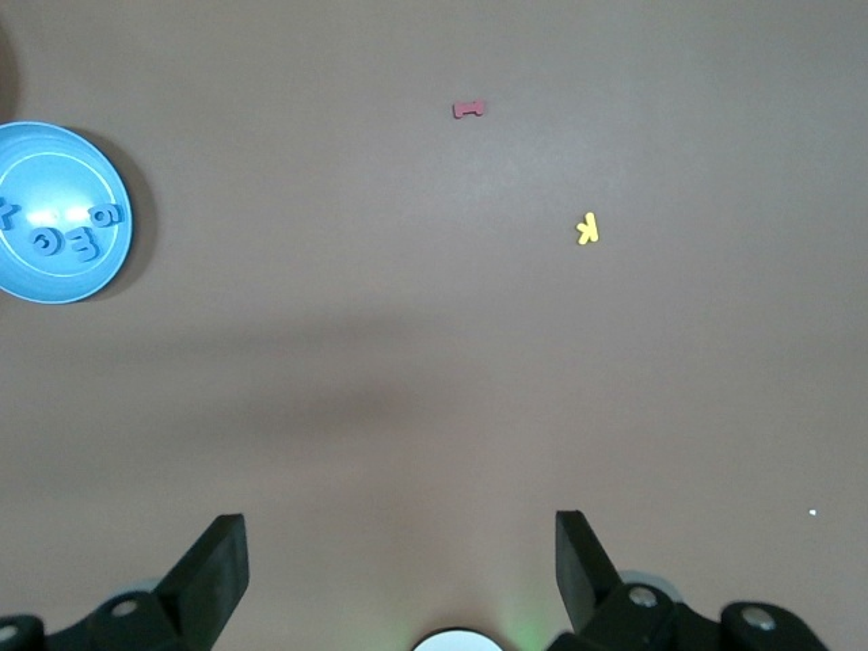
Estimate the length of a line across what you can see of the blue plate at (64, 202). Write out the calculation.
Physical span ~ 18.9 cm
Edge pixels: (66, 130), (66, 301)
Apparent span = 301 - 130 = 171 px
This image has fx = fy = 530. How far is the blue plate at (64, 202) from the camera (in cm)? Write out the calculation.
Depth = focal length * physical span / apparent span = 530 * 18.9 / 171 = 58.6 cm
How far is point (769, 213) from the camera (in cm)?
59.8
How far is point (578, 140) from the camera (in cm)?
58.5
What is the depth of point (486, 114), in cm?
58.1
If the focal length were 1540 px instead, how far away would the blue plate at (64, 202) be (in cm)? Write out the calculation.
Depth = focal length * physical span / apparent span = 1540 * 18.9 / 171 = 170.2 cm
